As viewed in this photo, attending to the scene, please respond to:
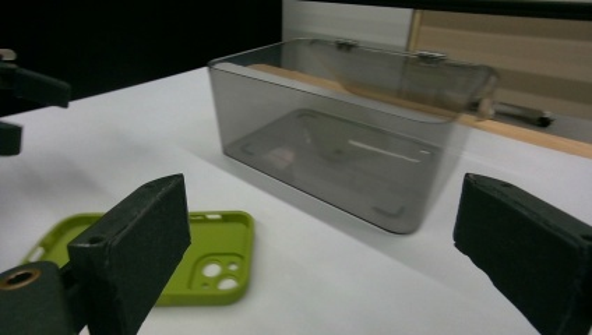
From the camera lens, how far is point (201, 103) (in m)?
0.463

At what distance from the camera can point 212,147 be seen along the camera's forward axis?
0.352 meters

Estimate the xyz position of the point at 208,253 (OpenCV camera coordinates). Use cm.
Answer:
(-6.2, 6.2, 21.9)

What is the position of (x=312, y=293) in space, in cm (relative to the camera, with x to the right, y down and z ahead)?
(1.1, 8.1, 19.4)

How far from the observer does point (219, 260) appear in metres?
0.214

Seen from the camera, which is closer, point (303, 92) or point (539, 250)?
point (539, 250)

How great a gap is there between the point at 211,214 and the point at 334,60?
25.7 centimetres

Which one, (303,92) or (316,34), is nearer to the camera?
(303,92)

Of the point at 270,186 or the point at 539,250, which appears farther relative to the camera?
the point at 270,186

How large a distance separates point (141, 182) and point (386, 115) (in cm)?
23.6

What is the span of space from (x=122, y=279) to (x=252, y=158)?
0.248 meters

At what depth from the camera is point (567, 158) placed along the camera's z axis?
1.087ft

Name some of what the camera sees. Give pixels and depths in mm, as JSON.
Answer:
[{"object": "case", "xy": [208, 258], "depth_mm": 216}]

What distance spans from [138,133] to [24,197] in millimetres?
136

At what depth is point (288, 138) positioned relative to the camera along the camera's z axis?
261mm

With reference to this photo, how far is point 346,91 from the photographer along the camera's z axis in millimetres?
406

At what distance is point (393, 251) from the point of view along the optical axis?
22.2cm

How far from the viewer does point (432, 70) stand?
1.058ft
